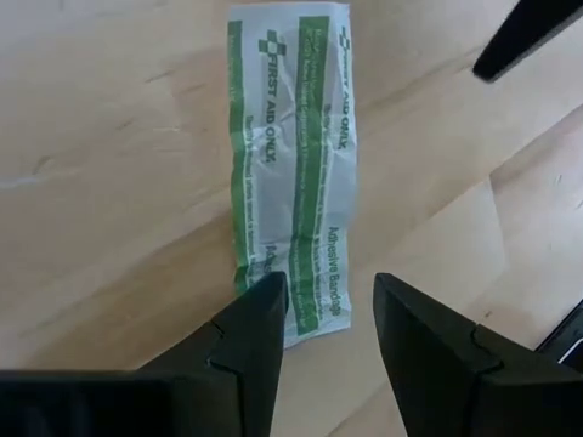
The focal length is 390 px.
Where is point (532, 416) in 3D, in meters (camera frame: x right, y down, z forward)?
(0.029, 0.024, 0.046)

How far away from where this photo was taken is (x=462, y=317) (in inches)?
2.89

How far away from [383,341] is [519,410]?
0.155 ft

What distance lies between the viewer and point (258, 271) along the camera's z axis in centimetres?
9.6

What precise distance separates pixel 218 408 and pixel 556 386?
0.129 ft

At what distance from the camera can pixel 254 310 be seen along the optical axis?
7.8 centimetres

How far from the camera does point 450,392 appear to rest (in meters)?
0.064

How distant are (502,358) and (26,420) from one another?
0.202ft

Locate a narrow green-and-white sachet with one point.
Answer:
(289, 182)

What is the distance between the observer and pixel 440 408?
0.222 ft

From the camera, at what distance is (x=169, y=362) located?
0.191 feet

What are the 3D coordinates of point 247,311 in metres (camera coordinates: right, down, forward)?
(-0.009, 0.018, 0.077)

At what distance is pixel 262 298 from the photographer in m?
0.083

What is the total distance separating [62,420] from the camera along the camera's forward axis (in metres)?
0.035

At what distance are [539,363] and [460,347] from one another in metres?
0.011
